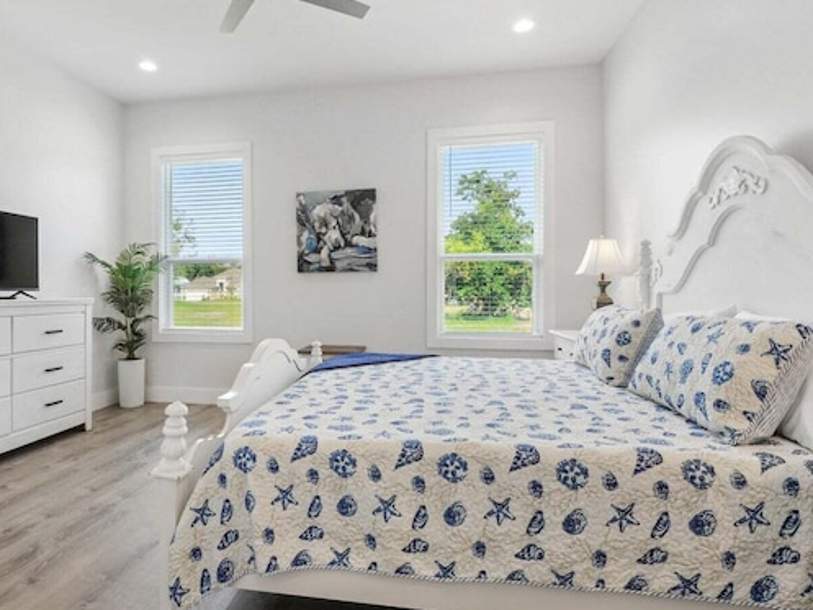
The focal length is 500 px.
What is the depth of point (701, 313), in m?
2.025
